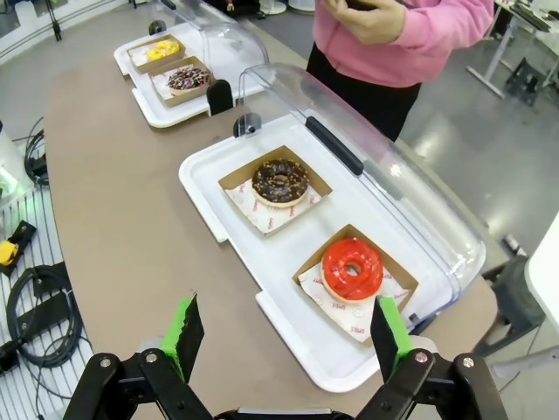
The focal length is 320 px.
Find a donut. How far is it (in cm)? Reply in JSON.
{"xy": [350, 288], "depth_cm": 41.9}
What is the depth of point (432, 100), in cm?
221.1
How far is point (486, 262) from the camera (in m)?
1.493
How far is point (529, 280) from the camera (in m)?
0.487
